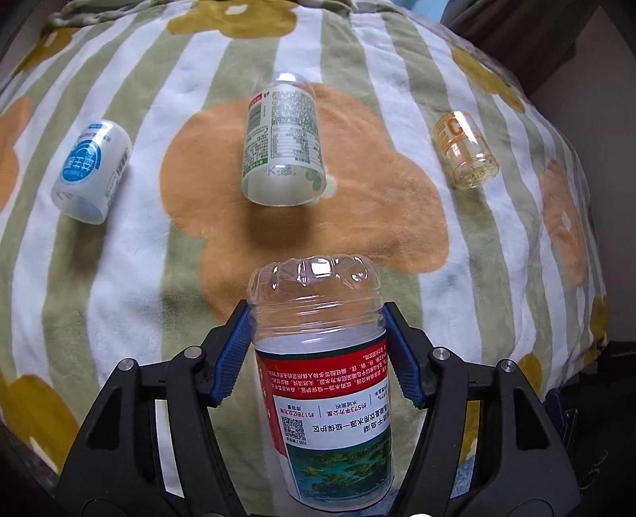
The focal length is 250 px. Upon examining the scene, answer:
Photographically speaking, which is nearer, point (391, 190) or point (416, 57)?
point (391, 190)

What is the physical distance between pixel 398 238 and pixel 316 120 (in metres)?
0.120

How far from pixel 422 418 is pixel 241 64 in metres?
0.435

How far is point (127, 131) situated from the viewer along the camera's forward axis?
0.588 ft

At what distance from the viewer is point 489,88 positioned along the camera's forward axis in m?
0.338

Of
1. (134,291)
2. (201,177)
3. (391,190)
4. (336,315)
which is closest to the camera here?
(336,315)

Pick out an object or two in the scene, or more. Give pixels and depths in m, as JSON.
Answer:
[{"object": "striped flower blanket", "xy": [119, 278], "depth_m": 0.140}]

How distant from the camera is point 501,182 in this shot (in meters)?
0.284

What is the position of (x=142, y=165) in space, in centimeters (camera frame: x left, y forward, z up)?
(16.2, 17.5, 7.4)

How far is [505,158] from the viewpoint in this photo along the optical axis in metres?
0.305

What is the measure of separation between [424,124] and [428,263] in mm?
192

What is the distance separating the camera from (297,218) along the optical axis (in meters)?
0.194

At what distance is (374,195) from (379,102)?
148mm

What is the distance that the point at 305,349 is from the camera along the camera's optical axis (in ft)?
0.273

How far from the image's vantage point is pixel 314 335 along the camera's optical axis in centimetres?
8.6

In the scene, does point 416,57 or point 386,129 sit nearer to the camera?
point 386,129

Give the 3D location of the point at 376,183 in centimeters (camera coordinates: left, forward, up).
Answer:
(-5.4, 22.0, 5.8)

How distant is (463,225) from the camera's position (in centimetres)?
23.1
